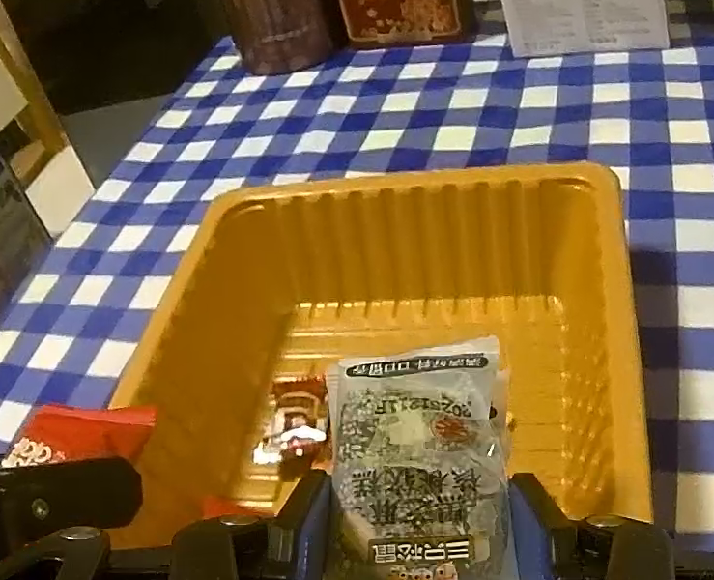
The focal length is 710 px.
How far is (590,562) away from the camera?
93 millimetres

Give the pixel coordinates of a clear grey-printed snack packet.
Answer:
(415, 470)

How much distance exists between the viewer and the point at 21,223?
0.962 metres

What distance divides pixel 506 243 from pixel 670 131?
17.5 centimetres

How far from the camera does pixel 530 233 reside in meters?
0.355

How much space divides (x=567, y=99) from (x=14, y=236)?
783 mm

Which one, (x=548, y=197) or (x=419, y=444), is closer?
(x=419, y=444)

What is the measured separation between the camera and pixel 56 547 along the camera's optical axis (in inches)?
3.34

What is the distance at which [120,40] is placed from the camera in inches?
35.25

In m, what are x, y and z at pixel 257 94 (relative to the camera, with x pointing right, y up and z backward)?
(-0.091, 0.176, -0.635)

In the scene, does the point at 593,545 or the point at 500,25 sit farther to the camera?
the point at 500,25

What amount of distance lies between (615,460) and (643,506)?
0.021 metres

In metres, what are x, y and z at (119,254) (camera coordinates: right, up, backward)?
(-0.170, 0.026, -0.500)

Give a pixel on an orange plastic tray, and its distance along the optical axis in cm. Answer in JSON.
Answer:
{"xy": [421, 198], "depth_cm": 36.2}

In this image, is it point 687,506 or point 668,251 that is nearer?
point 687,506

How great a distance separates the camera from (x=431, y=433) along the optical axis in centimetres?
14.4

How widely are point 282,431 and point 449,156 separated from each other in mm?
247

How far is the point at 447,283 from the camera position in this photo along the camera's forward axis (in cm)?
38.1

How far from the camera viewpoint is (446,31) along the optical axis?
611mm
